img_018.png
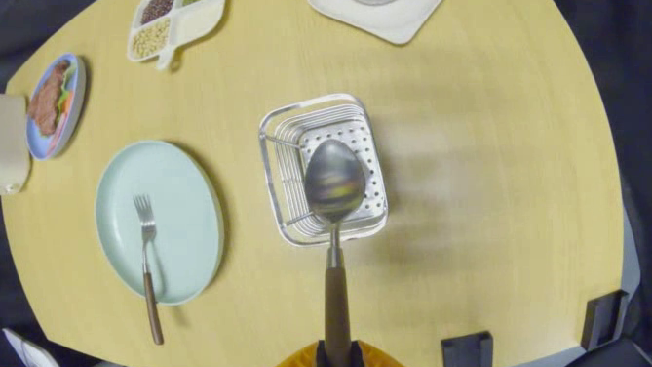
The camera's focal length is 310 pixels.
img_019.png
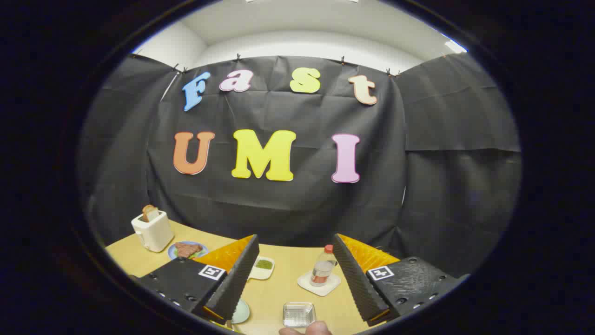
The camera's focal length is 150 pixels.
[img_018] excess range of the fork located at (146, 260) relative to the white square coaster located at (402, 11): 4.7 cm.
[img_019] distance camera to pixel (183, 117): 77.3 cm.
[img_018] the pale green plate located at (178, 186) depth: 33.0 cm.
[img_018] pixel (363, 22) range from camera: 28.9 cm.
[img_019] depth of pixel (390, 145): 89.7 cm.
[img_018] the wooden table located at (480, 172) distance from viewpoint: 26.9 cm.
